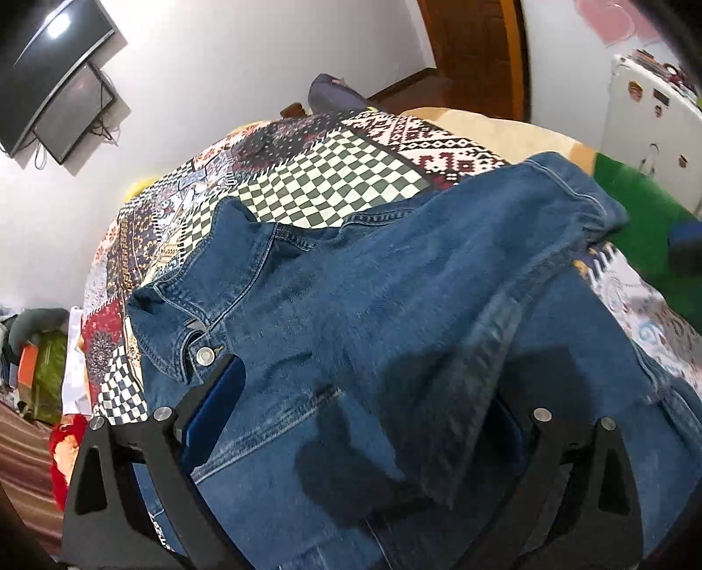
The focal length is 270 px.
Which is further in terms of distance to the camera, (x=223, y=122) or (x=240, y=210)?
(x=223, y=122)

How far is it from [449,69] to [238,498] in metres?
2.302

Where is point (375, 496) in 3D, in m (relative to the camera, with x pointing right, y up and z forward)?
(0.013, -0.121, 0.116)

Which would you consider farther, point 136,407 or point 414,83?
point 414,83

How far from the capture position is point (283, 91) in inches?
46.08

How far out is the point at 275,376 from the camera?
182mm

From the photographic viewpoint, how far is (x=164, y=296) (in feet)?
0.704

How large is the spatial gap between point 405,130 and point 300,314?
0.833 ft

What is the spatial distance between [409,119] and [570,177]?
0.741 ft

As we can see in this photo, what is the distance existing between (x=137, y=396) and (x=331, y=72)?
1.726 m

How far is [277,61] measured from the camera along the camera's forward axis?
102.9cm

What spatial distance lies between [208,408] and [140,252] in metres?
0.513

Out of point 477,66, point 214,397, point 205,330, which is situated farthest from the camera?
point 477,66

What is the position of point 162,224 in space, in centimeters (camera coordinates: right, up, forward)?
(-38.0, 11.6, 43.6)

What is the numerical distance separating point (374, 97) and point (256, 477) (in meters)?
1.966

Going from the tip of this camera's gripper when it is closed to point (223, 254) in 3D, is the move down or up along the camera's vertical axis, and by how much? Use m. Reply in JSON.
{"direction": "up", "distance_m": 0.060}

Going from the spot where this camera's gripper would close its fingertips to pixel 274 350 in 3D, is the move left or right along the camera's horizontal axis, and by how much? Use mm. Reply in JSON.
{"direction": "left", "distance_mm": 58}

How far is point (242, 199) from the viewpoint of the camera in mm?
316

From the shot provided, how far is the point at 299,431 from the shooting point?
158 millimetres

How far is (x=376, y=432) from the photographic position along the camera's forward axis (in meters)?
0.143

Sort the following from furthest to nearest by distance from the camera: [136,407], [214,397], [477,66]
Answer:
[477,66] → [136,407] → [214,397]

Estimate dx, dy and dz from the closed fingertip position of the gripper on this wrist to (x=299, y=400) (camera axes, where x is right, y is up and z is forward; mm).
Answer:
(-36, -46, 39)

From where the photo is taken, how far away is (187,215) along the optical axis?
0.333 metres

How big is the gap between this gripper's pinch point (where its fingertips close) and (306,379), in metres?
0.063

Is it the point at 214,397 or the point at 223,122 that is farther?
the point at 223,122

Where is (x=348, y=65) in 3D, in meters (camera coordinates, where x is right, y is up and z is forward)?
(-0.022, 1.336, 1.268)

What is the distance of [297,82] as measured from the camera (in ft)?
3.872
